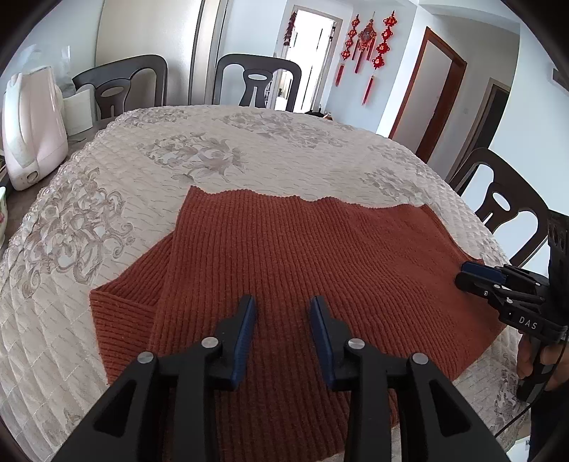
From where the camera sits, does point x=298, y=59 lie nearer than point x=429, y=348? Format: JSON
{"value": false}
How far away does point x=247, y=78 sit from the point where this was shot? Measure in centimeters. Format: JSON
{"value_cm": 78.9}
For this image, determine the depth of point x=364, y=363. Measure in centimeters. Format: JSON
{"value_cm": 6.5}
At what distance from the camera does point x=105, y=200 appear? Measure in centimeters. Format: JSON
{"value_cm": 17.2}
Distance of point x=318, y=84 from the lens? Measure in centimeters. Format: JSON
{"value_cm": 282.7}
